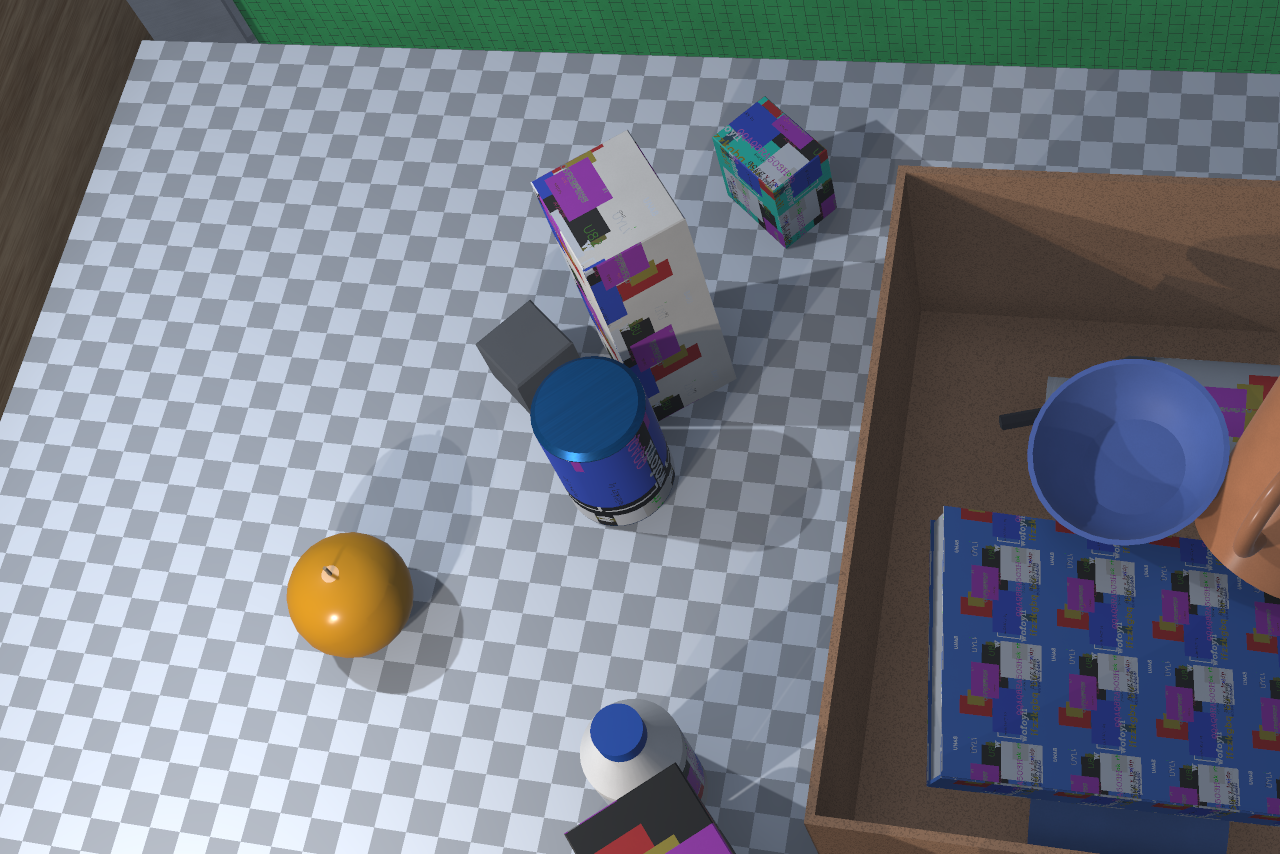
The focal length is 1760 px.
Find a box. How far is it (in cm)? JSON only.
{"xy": [637, 272], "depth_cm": 104.9}
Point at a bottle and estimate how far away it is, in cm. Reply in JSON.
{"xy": [636, 749], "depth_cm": 97.3}
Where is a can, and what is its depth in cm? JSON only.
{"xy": [603, 440], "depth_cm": 108.1}
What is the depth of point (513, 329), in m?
1.202
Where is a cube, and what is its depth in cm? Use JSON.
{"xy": [525, 351], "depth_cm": 119.2}
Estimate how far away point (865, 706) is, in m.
1.066
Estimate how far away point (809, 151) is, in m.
1.188
